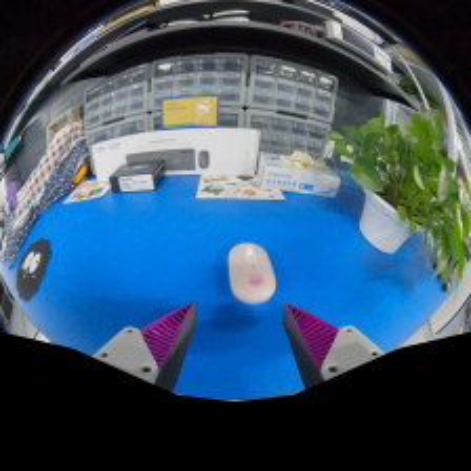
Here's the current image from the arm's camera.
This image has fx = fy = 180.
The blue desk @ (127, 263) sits 25.8 centimeters from the camera.
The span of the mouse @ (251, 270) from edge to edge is 5.4 centimeters.
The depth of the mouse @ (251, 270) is 23.2 centimeters.
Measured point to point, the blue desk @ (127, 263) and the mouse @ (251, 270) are 19.8 centimeters apart.
